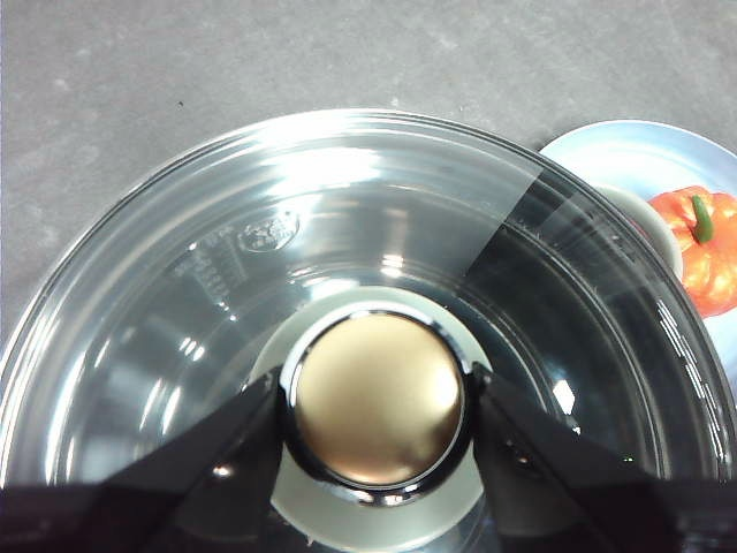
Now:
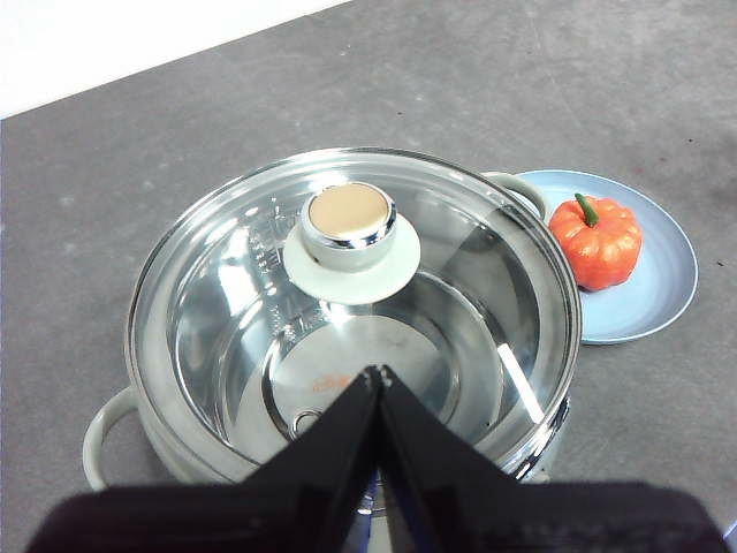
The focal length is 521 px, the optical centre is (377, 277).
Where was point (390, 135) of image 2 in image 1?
[414, 28]
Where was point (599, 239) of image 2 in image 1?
[711, 264]
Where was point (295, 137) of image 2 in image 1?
[276, 19]
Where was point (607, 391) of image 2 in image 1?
hidden
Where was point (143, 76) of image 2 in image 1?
out of view
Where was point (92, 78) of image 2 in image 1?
out of view
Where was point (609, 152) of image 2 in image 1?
[714, 88]
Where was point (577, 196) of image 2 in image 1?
[692, 196]
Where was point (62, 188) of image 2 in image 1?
out of view
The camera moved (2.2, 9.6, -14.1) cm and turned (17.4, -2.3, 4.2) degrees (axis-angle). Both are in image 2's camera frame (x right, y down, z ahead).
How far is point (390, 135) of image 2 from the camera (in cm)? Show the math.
In image 1: (414, 28)
Lens distortion: small
Corrected for the turn = (414, 28) rotated by (-17.4, 2.3, -4.2) degrees = (420, 199)
Shift in y = 199 − 135 = 64 px
Pixels from centre = 199 − 277 = -78 px
Depth = (focal length × move down − pixels from centre × move ahead) / shift = (521 × 9.6 − (-78) × (-14.1)) / 64 = (5001.6 − 1099.8) / 64 = 3901.8 / 64 = 61.0 cm
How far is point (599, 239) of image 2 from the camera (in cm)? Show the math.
In image 1: (711, 264)
Lens distortion: small
Corrected for the turn = (711, 264) rotated by (-17.4, 2.3, -4.2) degrees = (757, 400)
Shift in y = 400 − 239 = 161 px
Pixels from centre = 400 − 277 = 123 px
Depth = (focal length × move down − pixels from centre × move ahead) / shift = (521 × 9.6 − 123 × (-14.1)) / 161 = (5001.6 − (-1734.3)) / 161 = 6735.9 / 161 = 41.8 cm
